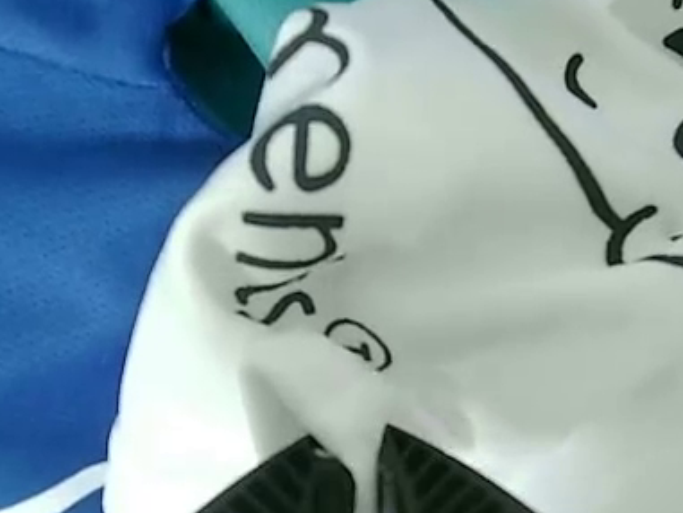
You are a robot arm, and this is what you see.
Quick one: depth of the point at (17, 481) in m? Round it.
0.13
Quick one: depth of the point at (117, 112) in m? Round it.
0.13
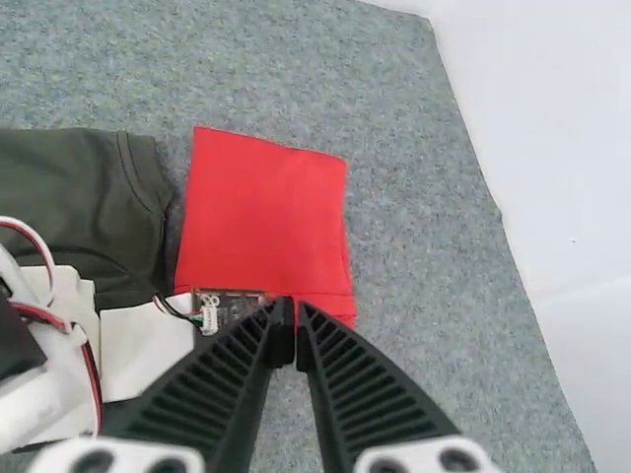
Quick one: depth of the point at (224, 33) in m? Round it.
0.44
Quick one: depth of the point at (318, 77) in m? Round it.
0.49
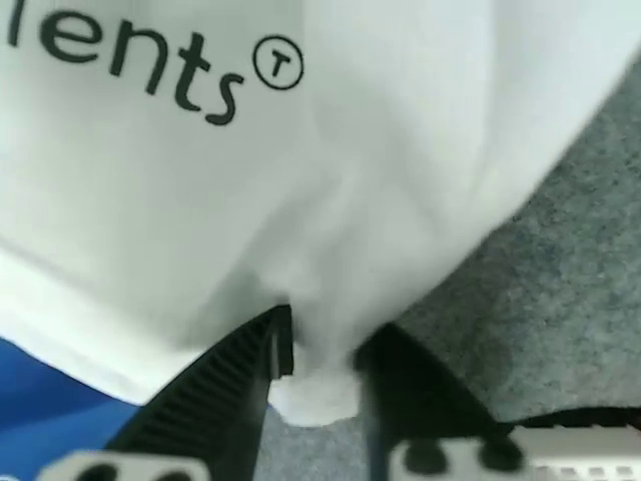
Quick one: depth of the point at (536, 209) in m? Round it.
0.14
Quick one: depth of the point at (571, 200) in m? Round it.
0.14
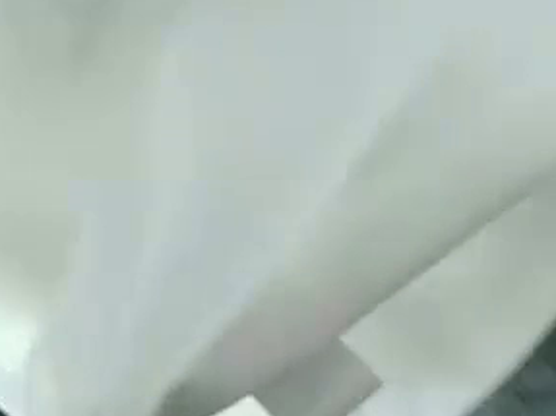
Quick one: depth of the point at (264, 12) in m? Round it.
0.16
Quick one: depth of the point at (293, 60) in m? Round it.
0.15
